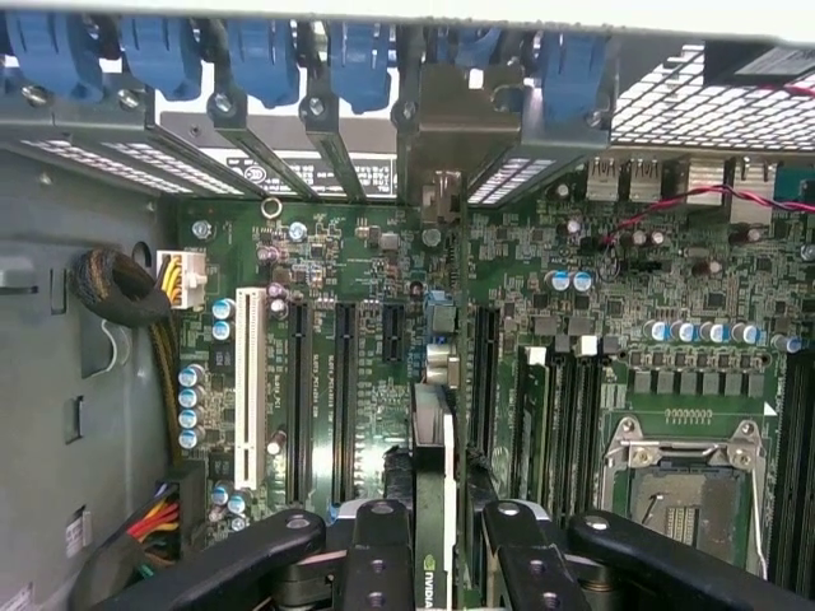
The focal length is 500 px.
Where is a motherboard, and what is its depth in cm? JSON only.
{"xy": [624, 385], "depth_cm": 22.6}
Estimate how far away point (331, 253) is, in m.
0.22
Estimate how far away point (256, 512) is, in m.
0.23
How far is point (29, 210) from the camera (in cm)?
14.0
